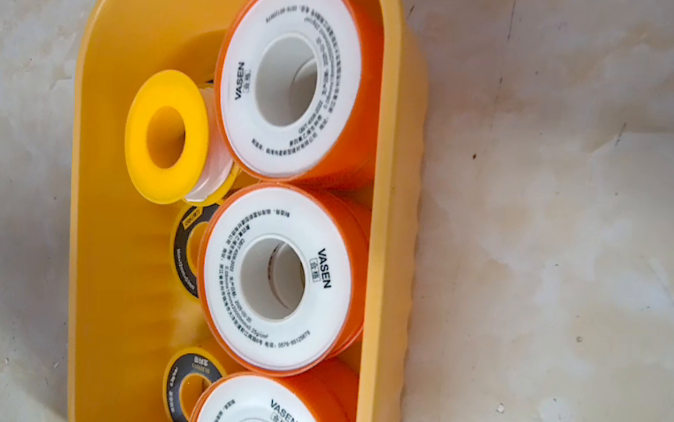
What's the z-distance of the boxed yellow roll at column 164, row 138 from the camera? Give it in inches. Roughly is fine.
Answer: 10 in
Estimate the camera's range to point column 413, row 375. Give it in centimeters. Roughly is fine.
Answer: 22 cm
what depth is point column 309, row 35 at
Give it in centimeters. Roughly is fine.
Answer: 19 cm
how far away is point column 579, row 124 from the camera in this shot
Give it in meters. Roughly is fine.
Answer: 0.19 m
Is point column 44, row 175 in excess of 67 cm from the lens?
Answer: no
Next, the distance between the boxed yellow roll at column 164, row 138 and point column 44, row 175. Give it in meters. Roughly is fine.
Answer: 0.18 m
